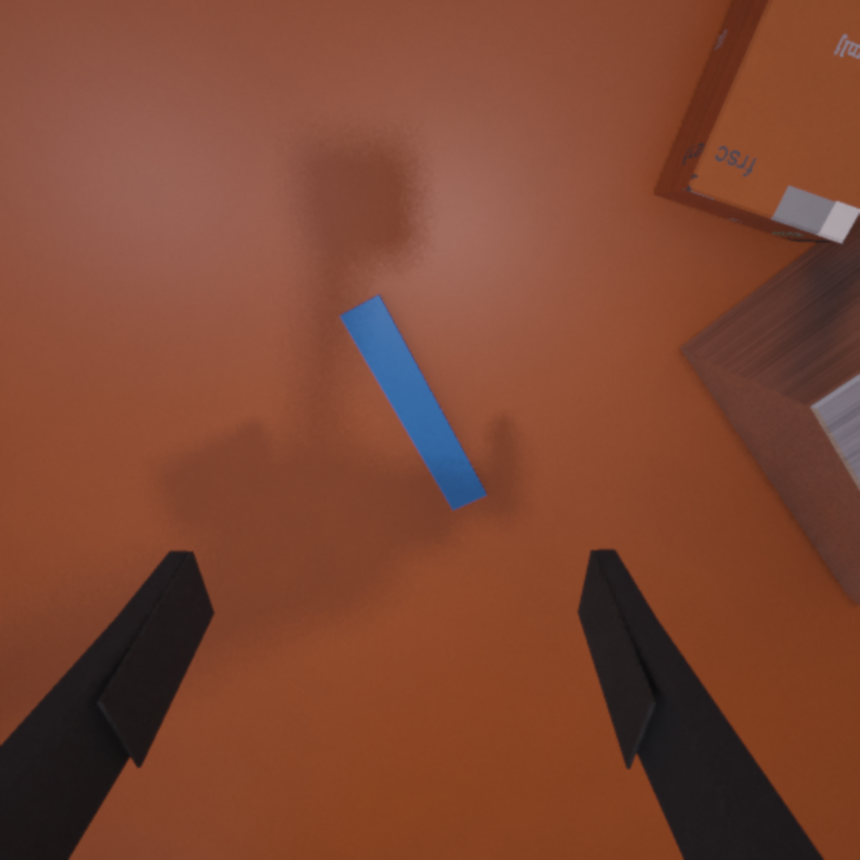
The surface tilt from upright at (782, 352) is 0 degrees.
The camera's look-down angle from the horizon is 67 degrees.
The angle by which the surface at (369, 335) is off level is 0 degrees.
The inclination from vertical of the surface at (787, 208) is 90 degrees.
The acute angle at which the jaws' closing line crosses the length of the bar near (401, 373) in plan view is 63 degrees.
